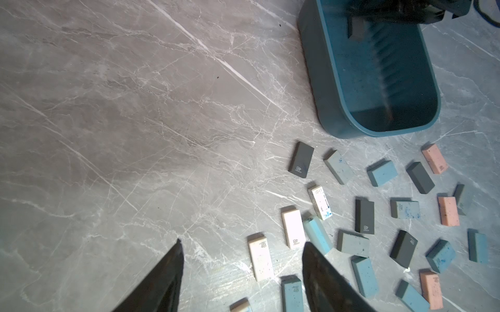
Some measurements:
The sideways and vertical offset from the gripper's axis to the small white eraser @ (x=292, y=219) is 6.5 cm to the right and 9.4 cm down.
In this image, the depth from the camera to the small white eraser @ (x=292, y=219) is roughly 23.7 cm.
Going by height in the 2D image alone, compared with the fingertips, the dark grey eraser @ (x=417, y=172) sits higher.
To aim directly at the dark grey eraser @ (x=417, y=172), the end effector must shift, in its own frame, down.
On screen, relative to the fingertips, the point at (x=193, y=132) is higher.
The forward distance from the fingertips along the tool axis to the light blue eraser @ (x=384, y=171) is 17.2 cm.
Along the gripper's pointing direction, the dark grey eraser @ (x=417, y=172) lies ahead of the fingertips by 18.2 cm.
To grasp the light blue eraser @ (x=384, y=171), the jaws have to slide right.
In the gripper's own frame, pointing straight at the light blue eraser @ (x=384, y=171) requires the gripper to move down.
